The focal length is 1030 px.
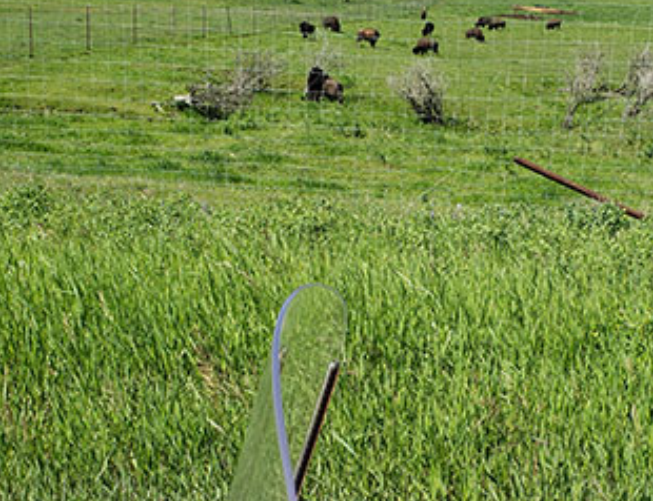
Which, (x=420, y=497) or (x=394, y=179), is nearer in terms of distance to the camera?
(x=420, y=497)

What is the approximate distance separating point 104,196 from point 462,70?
13.8 metres

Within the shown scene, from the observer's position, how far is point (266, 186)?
11765 mm

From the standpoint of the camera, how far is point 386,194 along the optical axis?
11.6 metres

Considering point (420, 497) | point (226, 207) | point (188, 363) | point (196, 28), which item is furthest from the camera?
point (196, 28)

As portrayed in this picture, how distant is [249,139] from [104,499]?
1206 centimetres

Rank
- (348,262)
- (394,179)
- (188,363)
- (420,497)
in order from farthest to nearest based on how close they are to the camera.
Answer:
(394,179)
(348,262)
(188,363)
(420,497)

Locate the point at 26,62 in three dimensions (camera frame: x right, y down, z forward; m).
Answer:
(-6.51, -4.09, 23.64)

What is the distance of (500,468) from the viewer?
325 cm

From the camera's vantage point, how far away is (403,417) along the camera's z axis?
11.6ft

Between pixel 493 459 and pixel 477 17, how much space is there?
101 feet

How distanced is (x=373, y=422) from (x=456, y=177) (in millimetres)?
9251

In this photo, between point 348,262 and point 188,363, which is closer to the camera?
point 188,363

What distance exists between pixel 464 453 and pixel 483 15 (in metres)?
30.6

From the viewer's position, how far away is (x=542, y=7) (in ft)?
105

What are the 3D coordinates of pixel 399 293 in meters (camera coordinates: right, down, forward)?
(0.33, 0.20, 4.69)

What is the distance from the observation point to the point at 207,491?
124 inches

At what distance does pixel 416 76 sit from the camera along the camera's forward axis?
54.5 feet

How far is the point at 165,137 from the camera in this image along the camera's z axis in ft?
51.7

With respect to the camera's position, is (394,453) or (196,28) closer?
(394,453)

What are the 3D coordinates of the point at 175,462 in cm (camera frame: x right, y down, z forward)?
(-48, 68, 333)

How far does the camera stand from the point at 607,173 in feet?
42.9

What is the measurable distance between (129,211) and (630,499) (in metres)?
5.15
